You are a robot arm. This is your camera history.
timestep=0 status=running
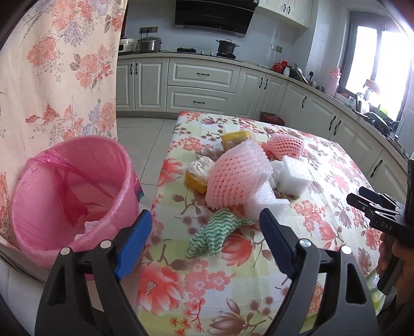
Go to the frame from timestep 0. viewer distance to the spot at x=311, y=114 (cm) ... 112.6
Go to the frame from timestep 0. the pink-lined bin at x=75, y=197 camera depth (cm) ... 28.1
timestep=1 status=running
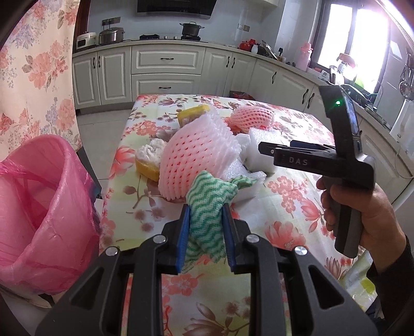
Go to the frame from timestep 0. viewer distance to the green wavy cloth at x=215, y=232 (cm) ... 19.7
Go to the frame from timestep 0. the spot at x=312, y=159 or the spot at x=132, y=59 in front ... spot at x=312, y=159
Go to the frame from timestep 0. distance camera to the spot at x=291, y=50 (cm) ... 153.7
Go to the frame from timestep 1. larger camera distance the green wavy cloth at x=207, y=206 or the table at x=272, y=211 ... table
